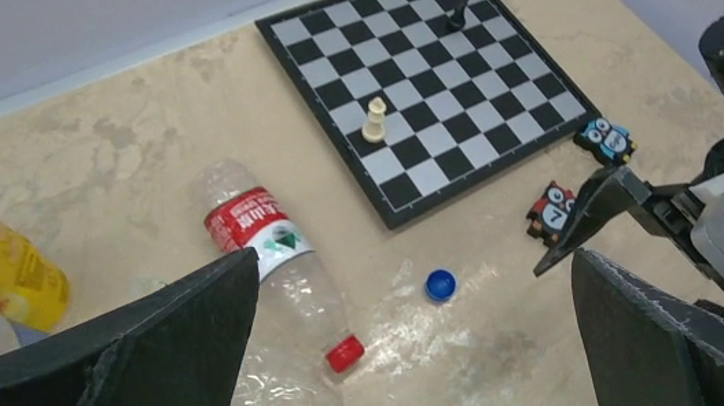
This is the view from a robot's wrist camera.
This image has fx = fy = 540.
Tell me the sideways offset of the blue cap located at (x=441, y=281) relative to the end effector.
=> 0.3 inches right
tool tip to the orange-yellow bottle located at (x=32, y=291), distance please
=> 16.7 inches
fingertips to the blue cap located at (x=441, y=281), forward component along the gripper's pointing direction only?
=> 7.7 inches
